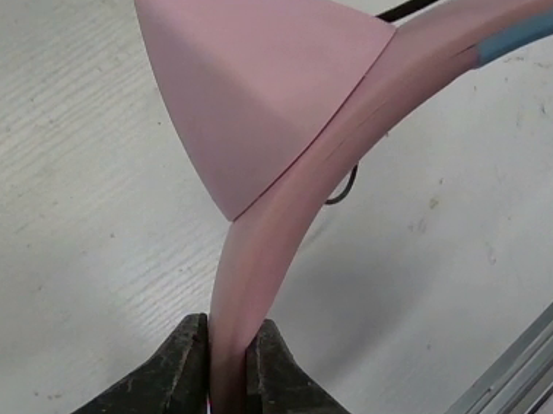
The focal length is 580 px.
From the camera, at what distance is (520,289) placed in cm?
35.3

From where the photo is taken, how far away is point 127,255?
0.25 meters

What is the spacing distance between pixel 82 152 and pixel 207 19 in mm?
150

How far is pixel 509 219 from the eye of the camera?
1.147 feet

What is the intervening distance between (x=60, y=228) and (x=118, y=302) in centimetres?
4.1

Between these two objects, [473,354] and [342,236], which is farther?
[473,354]

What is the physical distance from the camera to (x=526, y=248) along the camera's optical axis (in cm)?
35.5

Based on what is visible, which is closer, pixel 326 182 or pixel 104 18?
pixel 326 182

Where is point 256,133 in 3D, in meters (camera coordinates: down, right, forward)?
(-0.014, -0.004, 0.109)

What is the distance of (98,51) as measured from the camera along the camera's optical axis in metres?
0.25

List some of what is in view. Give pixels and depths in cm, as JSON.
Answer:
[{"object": "pink headband", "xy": [292, 196], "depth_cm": 10.9}]

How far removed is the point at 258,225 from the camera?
0.11 metres

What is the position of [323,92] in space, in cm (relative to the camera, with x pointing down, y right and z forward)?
(-2.0, 0.8, 10.6)

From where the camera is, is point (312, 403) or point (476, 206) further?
point (476, 206)

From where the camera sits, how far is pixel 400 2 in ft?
1.04

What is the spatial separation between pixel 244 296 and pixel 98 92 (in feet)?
0.54

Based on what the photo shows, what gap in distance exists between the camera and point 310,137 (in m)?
0.11

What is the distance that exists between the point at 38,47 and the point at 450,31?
0.19 meters
